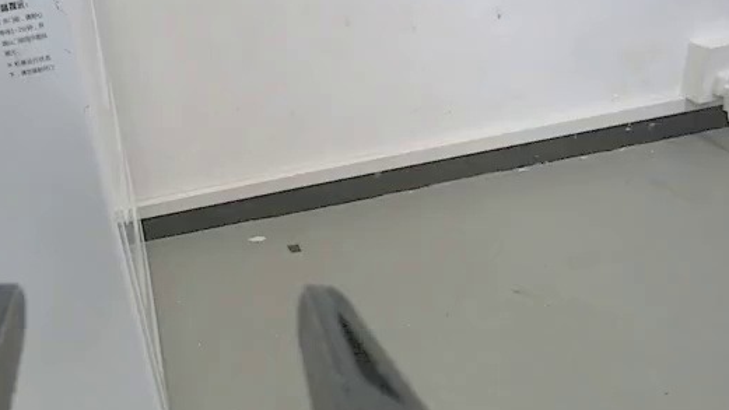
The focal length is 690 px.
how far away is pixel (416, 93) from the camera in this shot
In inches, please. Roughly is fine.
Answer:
44 in.
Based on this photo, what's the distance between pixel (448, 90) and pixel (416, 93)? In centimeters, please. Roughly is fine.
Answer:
About 5 cm, straight-line.
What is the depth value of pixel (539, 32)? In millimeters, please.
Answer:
Its depth is about 1131 mm.
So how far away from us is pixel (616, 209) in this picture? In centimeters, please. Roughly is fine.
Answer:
Approximately 113 cm.
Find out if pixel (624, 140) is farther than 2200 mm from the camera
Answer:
no
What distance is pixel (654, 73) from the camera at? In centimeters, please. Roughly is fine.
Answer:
Roughly 123 cm from the viewpoint.
